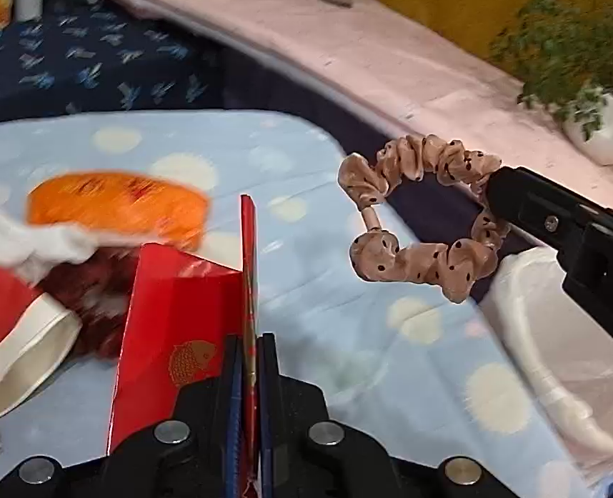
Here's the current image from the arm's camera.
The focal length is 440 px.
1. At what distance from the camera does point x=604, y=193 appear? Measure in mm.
Close to 612 mm.
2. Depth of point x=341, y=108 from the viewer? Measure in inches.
It's 23.0 in away.
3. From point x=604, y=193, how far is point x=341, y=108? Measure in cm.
Close to 46.9 cm.
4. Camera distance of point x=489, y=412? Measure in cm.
Point x=489, y=412 sits about 28.6 cm away.
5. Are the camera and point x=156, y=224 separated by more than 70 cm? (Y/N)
N
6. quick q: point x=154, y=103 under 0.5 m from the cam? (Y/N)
N
